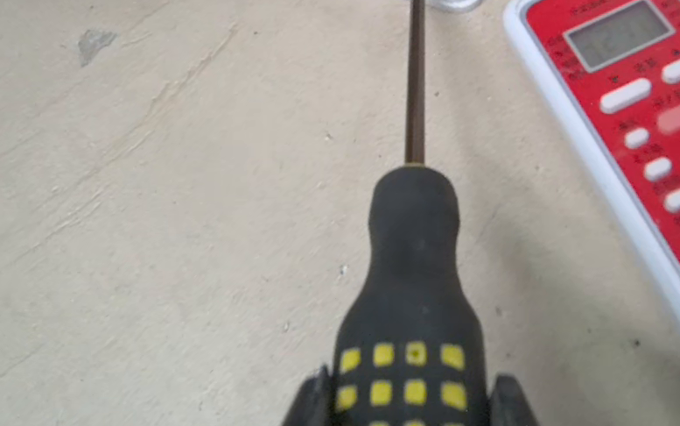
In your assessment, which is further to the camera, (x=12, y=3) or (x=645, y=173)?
(x=12, y=3)

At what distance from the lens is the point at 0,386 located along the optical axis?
0.651 feet

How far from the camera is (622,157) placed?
0.147 m

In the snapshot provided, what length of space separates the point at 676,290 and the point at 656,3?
3.11 inches

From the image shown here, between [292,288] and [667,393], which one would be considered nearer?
[667,393]

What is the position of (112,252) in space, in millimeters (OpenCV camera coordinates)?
(-71, 9, 204)

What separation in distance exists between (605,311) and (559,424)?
0.028 m

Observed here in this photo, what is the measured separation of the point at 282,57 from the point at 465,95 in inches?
2.77

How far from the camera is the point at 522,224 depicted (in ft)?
0.545

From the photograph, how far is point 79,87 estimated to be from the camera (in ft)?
0.784

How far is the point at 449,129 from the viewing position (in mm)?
184

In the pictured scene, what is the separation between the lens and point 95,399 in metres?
0.187

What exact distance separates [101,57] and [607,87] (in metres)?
0.192

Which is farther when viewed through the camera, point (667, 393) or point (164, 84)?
point (164, 84)

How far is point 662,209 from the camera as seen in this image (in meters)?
0.139

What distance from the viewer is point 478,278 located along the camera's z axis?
16.5cm

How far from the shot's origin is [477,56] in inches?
7.49

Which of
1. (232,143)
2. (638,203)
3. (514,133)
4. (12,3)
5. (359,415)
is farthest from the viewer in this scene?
(12,3)

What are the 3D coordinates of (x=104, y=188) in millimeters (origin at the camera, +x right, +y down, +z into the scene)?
(-79, -10, 215)

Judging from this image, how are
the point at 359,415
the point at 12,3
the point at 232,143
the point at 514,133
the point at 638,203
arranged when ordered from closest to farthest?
the point at 359,415 → the point at 638,203 → the point at 514,133 → the point at 232,143 → the point at 12,3

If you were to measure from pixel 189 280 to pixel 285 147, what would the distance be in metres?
0.047

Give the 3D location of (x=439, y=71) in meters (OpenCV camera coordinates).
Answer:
(0.034, -0.045, 0.192)

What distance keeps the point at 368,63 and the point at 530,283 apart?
0.290ft
